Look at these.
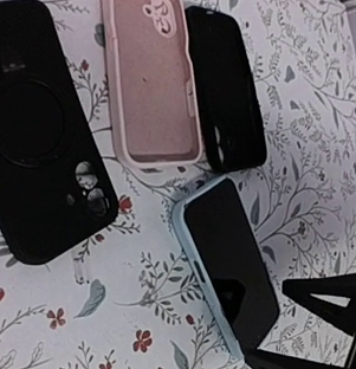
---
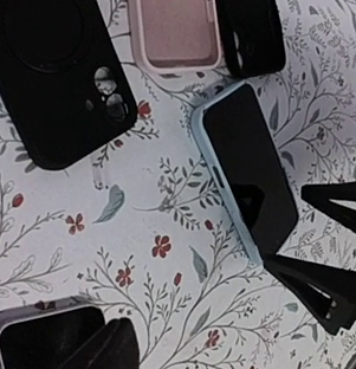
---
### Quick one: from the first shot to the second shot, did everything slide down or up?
up

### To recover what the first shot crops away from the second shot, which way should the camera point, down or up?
down

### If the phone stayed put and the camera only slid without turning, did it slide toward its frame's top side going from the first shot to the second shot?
no

